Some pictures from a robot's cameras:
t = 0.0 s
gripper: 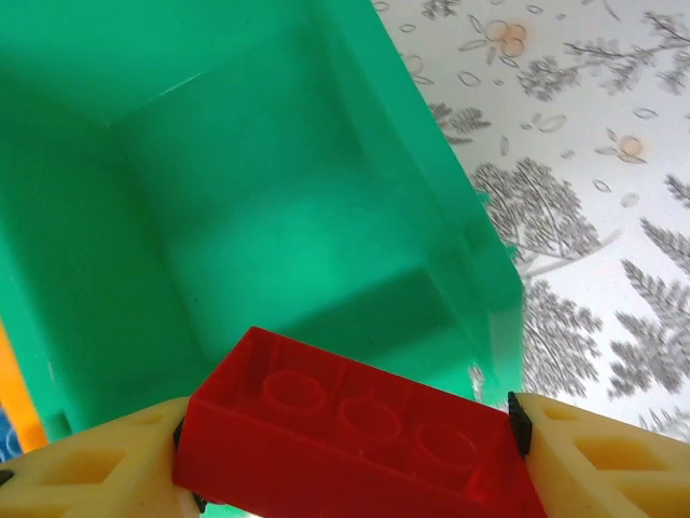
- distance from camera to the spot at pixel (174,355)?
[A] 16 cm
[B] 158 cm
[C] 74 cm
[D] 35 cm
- [A]
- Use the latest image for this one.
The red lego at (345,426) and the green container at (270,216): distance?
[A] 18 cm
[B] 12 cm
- [B]
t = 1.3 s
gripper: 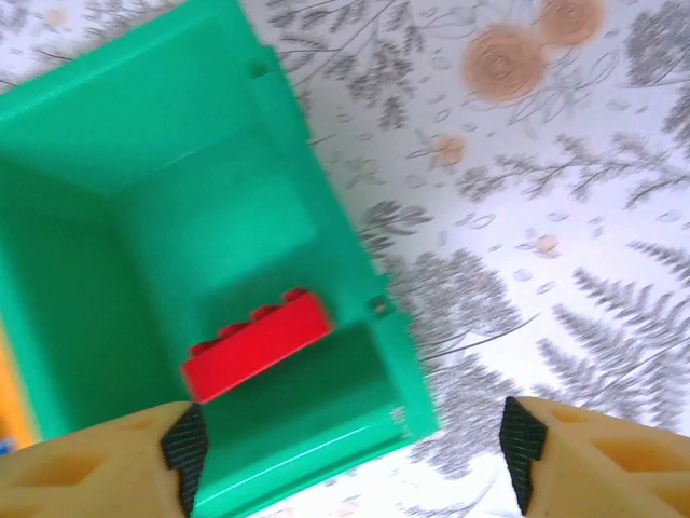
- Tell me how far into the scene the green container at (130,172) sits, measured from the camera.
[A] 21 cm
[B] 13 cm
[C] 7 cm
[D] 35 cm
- [A]
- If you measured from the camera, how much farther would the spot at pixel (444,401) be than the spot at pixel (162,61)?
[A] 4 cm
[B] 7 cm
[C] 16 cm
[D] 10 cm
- [A]
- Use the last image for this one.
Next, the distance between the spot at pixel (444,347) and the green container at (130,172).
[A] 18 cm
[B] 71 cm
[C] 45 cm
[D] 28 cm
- [A]
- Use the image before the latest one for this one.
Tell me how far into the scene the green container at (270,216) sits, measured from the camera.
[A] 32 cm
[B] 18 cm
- [B]
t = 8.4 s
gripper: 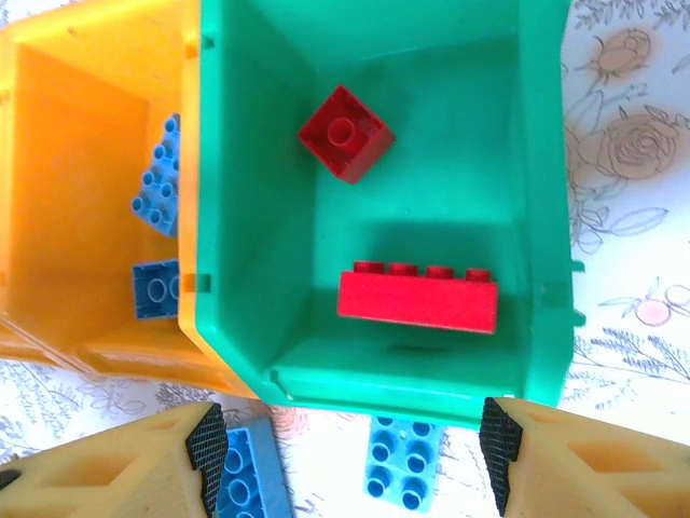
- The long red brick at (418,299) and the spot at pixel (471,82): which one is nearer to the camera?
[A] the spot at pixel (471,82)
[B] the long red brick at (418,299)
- [B]
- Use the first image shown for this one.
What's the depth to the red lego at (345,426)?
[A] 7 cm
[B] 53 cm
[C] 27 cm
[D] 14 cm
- [A]
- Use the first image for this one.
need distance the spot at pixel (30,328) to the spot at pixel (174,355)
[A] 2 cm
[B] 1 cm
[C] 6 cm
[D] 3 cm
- [C]
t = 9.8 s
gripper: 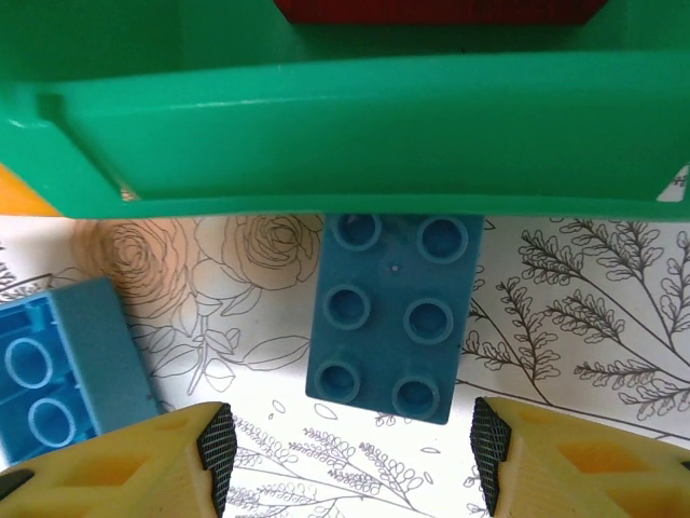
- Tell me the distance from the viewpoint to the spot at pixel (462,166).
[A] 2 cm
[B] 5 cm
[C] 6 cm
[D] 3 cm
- [C]
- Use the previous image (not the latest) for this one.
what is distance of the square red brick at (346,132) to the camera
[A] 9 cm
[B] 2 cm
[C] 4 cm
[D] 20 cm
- [D]
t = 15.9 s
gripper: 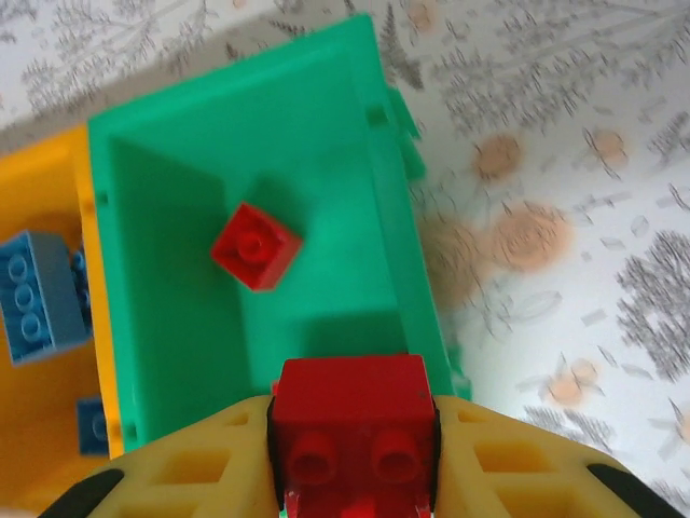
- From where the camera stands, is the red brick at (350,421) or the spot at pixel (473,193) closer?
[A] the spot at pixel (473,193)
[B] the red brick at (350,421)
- [B]
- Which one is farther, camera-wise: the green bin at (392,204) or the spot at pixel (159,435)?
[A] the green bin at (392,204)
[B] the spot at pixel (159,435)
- [B]
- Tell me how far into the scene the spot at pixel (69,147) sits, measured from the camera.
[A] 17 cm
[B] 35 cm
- [A]
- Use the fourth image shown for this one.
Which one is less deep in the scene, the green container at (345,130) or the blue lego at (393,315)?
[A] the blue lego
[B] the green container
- [B]
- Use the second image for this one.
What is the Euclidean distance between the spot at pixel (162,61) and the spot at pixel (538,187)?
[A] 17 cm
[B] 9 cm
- [A]
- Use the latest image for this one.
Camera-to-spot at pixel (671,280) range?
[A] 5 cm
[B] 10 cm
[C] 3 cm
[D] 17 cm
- [D]
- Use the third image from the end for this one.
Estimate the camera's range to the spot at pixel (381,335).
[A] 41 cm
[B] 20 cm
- [B]
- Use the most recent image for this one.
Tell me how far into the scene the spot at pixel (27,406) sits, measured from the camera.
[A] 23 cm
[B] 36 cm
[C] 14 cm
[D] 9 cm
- [A]
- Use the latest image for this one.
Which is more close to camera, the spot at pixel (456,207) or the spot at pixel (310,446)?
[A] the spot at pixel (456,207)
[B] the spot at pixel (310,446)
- [B]
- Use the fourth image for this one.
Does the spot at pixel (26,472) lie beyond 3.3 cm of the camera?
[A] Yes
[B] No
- [A]
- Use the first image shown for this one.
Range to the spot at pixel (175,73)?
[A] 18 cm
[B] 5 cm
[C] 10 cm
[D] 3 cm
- [A]
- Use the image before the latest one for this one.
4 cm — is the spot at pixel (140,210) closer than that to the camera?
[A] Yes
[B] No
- [B]
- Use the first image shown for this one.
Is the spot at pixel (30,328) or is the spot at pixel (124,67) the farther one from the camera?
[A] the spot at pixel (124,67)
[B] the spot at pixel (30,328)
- [A]
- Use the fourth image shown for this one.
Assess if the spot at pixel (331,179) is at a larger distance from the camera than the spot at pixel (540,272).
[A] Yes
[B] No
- [B]
